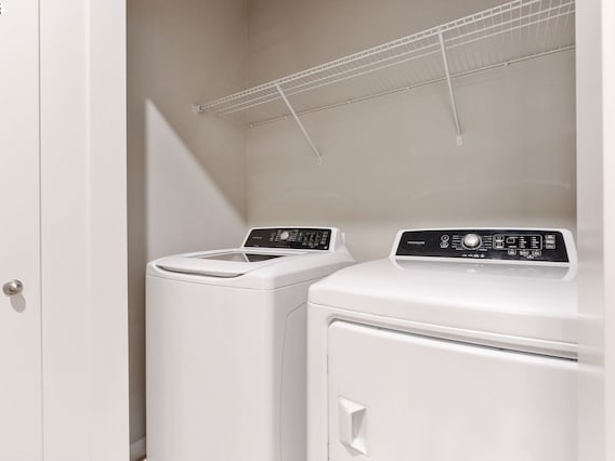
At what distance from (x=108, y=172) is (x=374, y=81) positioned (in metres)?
1.37

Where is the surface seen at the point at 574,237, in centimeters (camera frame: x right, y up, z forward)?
(108, -3, 139)

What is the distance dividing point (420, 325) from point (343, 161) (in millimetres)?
1310

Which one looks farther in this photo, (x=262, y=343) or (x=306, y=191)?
(x=306, y=191)

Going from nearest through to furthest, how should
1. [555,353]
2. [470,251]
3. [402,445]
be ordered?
[555,353], [402,445], [470,251]

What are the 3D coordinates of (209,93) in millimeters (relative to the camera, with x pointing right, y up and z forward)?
(-584, 816, 2002)

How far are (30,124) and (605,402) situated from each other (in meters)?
1.42

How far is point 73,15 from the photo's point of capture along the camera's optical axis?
1.10 m

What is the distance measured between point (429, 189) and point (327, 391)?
1.14 m

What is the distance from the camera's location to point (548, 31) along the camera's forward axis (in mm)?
1384

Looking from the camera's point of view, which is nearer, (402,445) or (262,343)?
(402,445)

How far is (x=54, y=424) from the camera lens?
3.57 feet

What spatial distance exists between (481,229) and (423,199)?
40cm

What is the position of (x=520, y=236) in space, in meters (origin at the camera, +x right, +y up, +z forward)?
(0.78, -0.02, 1.26)

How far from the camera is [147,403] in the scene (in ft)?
4.67

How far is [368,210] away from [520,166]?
72cm

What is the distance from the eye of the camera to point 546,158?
1.43m

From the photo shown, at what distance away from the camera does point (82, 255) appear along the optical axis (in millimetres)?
1144

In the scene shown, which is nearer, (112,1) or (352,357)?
(352,357)

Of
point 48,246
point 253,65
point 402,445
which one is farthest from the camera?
point 253,65

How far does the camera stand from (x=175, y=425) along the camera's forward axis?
1.31 m

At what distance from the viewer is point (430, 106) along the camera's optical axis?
1.67 m

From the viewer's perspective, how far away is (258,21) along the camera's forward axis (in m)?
2.24
